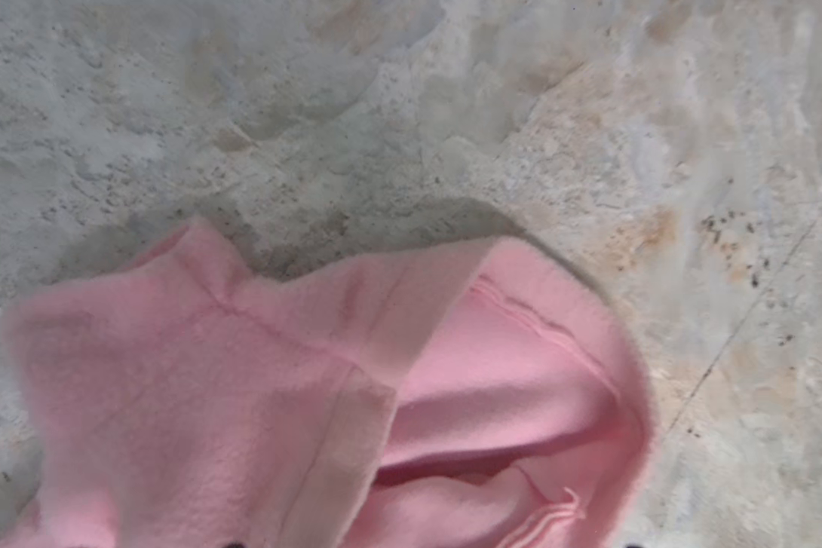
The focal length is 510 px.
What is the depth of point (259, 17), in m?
0.135
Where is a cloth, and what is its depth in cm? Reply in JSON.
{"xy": [230, 408], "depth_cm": 12.1}
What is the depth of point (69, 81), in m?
0.128
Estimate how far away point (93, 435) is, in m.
0.113
